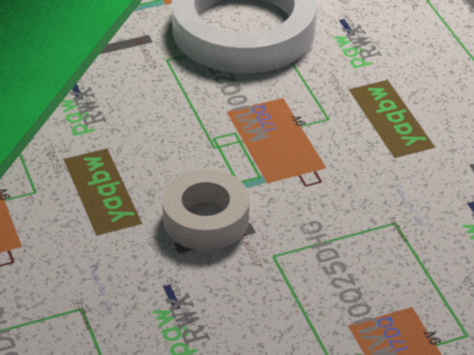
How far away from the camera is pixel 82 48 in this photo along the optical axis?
1087mm

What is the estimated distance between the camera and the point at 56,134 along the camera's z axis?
1.034 metres

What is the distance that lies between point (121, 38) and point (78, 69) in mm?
58

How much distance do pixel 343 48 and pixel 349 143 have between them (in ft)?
0.352

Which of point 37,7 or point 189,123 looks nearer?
point 189,123

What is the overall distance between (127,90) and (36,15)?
105 millimetres

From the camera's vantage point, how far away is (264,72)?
3.561ft

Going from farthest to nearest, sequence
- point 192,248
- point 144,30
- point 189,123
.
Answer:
point 144,30, point 189,123, point 192,248

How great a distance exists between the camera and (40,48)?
1.087 meters

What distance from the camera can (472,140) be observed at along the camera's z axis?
3.386 ft

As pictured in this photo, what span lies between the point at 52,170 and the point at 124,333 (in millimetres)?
157

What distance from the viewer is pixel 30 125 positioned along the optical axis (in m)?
1.024

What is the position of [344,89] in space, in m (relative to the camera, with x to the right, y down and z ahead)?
(0.079, -0.064, 1.072)

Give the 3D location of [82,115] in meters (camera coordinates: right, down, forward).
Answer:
(-0.110, -0.044, 1.049)

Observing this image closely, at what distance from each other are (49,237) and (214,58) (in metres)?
0.205

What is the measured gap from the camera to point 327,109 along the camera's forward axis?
3.463 feet

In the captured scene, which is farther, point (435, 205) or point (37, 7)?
point (37, 7)

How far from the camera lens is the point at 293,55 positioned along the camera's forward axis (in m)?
1.091

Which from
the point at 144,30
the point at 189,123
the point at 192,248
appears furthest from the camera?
the point at 144,30

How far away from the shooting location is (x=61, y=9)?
1.122 meters

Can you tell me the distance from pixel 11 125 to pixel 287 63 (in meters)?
0.212

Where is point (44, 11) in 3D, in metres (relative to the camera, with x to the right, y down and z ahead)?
(-0.147, -0.127, 1.120)

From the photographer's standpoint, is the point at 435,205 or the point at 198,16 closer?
the point at 435,205
